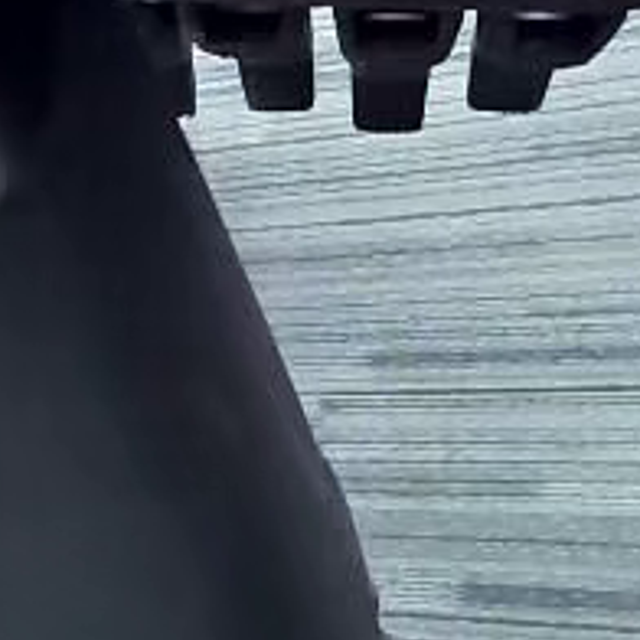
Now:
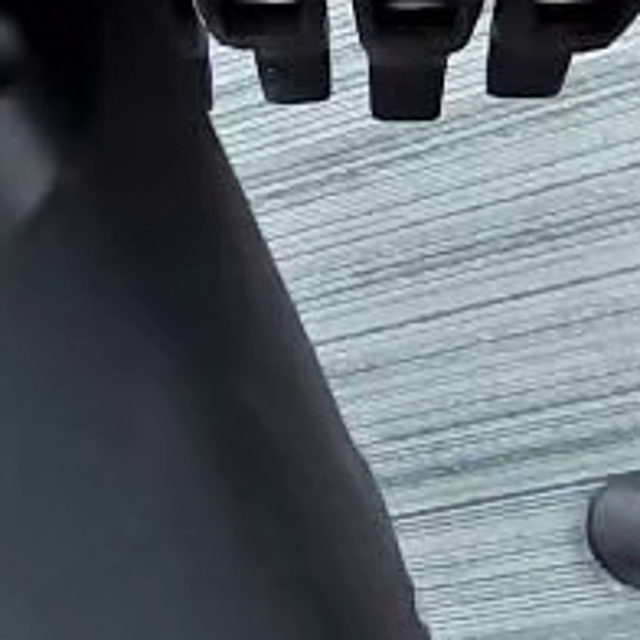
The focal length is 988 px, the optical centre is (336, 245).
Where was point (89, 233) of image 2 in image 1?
on the gripper
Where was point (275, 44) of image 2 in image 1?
on the gripper
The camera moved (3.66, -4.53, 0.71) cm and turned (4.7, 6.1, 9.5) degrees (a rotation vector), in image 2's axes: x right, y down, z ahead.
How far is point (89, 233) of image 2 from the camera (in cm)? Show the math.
Match in image 1: it moves with the camera, so can't triangulate
Estimated depth ≈ 6.0 cm
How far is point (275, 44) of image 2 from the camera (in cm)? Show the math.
Match in image 1: it moves with the camera, so can't triangulate
Estimated depth ≈ 12.1 cm
